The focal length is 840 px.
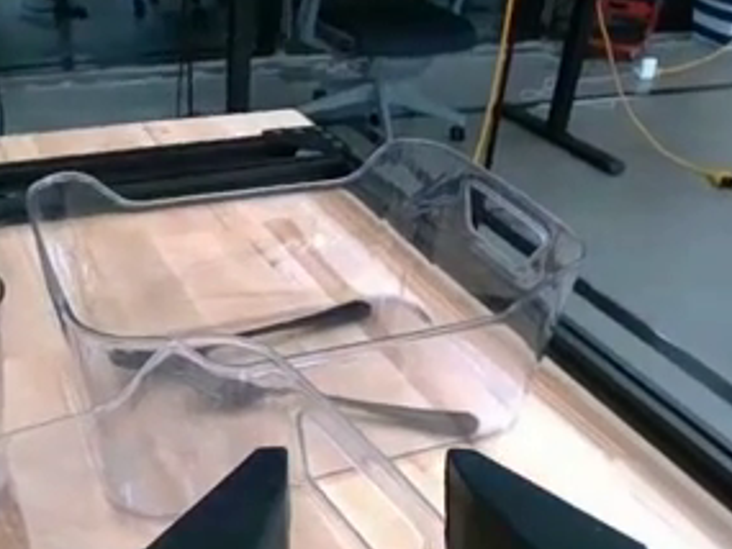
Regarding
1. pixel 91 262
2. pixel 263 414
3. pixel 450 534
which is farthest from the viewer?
pixel 91 262

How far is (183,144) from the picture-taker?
29.35 inches

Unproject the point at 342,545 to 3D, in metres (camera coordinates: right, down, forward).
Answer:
(-0.011, 0.122, 0.368)

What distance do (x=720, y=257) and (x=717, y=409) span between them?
883 mm

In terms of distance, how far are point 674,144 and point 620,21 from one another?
3.995 feet

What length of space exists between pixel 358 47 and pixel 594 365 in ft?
8.816

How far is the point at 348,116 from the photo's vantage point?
3.341 meters

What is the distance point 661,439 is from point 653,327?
1.991m

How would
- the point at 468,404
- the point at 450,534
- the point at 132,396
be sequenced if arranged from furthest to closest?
1. the point at 468,404
2. the point at 132,396
3. the point at 450,534

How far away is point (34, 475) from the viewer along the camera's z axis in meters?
0.382

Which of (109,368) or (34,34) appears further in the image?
(34,34)

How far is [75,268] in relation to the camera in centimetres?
55.7

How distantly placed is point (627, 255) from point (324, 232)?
223.0cm

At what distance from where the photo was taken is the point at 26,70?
3.452 metres

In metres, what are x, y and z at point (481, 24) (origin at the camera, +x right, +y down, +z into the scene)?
(0.486, -1.069, 3.714)

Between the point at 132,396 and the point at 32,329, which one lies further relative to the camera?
the point at 32,329

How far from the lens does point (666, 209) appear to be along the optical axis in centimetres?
305.6

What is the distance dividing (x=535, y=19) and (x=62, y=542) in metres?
3.856

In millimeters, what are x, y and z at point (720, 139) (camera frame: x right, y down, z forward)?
(1521, -575, 3774)

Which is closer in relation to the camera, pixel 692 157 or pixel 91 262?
pixel 91 262

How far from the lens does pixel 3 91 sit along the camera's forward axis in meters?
3.308

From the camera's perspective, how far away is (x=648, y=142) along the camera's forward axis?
12.024 feet

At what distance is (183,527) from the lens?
0.078m
